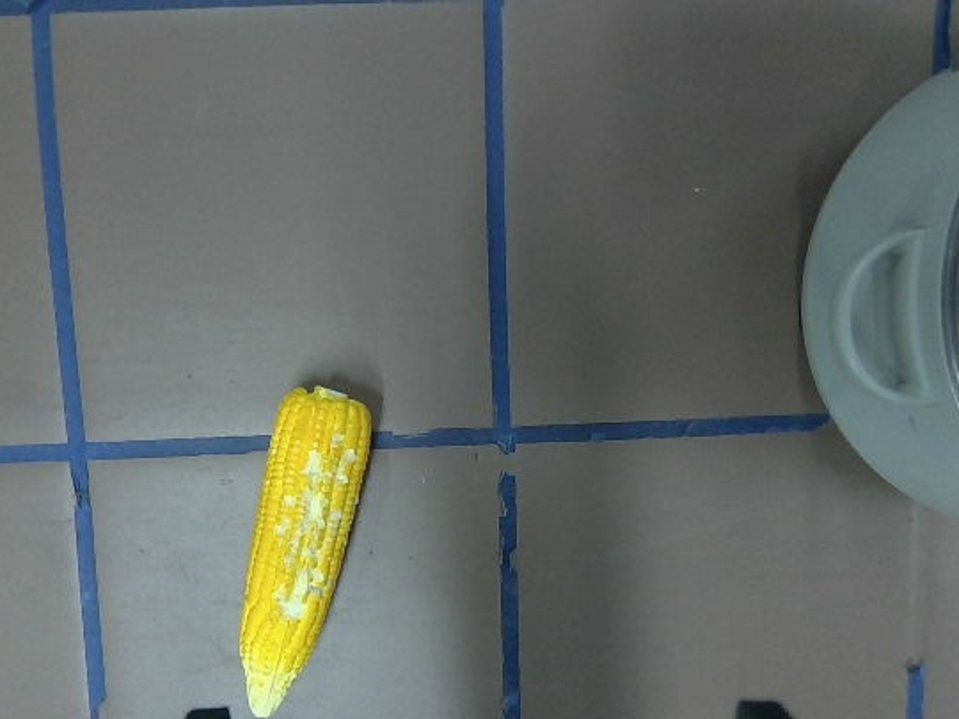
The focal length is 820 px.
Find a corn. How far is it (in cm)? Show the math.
Position in the image: (320, 442)
Opposite edges: (256, 714), (333, 391)
Apparent size = sqrt((333 - 256)**2 + (714 - 391)**2) = 332 px
True size ~ 18.2 cm
Distance = focal length * true size / apparent size = 820 * 18.2 / 332 = 45.0 cm
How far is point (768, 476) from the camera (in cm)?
46.9
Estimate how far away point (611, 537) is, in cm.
47.2
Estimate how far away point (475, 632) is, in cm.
47.7
